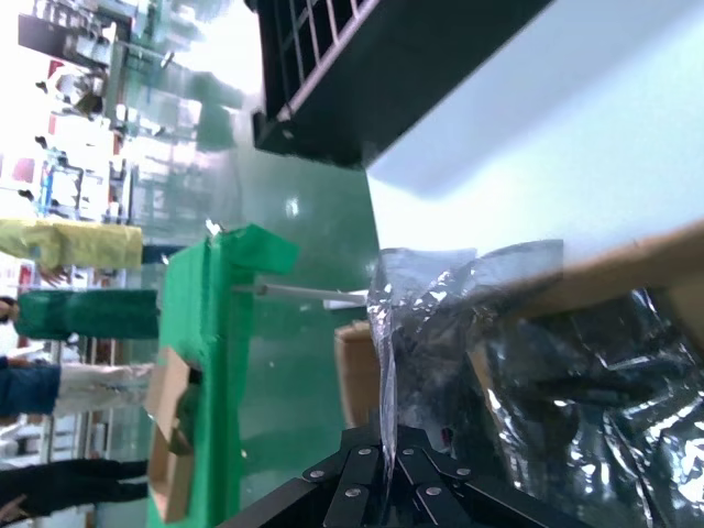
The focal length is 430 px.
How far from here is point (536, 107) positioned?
16.23 inches

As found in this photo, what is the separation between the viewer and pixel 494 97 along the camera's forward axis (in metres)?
0.454

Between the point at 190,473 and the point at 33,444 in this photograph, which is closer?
the point at 190,473

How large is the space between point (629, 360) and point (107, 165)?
293.54 inches

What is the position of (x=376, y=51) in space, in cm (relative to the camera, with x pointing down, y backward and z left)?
(-21.2, -43.1, -2.7)

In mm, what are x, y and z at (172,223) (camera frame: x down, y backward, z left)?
(-374, -4209, 1740)

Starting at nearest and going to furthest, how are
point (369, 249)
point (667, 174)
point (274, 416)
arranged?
point (667, 174)
point (369, 249)
point (274, 416)

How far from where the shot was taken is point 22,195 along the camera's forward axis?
5.757 metres

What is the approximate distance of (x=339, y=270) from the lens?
1.901 m

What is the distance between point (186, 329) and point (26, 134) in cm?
661.9

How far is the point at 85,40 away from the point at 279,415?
459.6 centimetres

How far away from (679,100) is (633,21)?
8.5cm

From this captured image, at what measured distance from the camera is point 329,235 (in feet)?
6.583

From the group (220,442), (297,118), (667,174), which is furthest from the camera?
(220,442)

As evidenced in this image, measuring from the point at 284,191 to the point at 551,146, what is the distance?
2140mm

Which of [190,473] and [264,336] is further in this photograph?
[264,336]

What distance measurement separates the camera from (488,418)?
0.342 meters

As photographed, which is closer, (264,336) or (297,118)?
(297,118)

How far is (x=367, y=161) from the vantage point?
60.3 cm

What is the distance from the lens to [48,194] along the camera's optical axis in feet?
19.307

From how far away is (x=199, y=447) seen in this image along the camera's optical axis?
103.7cm

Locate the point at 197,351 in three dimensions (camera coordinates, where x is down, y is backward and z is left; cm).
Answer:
(23.1, -111.2, 39.4)

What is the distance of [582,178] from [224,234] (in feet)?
2.966
